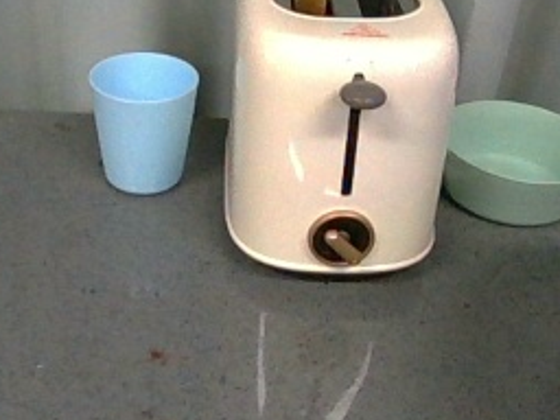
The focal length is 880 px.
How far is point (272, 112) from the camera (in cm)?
50.6
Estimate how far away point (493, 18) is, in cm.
69.2
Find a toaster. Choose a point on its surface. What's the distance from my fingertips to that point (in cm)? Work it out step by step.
Where the fingertips would meet: at (288, 363), depth ≈ 10.2 cm
Toaster: at (340, 95), depth ≈ 47.9 cm
Ahead = object depth − fingertip depth = 47.9 − 10.2 = 37.7 cm
Right of the fingertips ≈ 6.2 cm
Down from the fingertips ≈ -6.7 cm
Straight-line distance = √(ahead² + right² + down²) = √(37.7² + 6.2² + (-6.7)²) = 38.8 cm
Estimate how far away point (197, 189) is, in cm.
66.0
